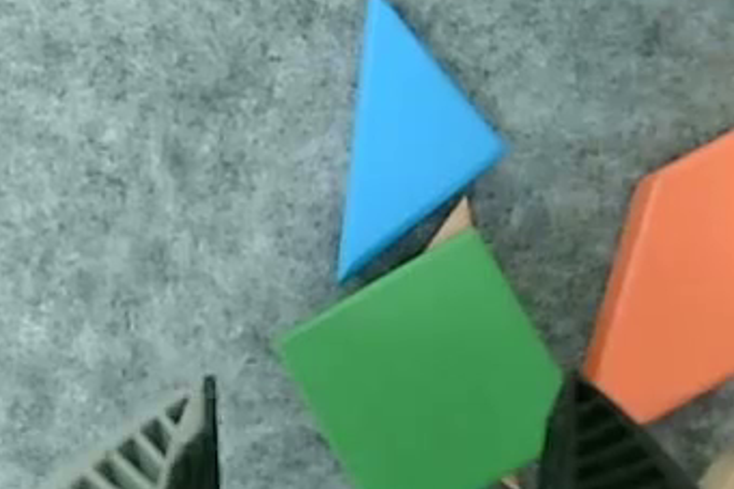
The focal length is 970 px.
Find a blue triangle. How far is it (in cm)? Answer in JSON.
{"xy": [403, 136], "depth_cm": 14.0}
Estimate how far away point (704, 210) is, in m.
0.14
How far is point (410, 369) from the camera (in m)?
0.13
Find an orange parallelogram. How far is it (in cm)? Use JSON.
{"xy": [707, 255], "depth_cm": 14.3}
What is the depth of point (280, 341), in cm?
13.4
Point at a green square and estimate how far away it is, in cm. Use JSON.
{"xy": [425, 373], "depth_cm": 13.4}
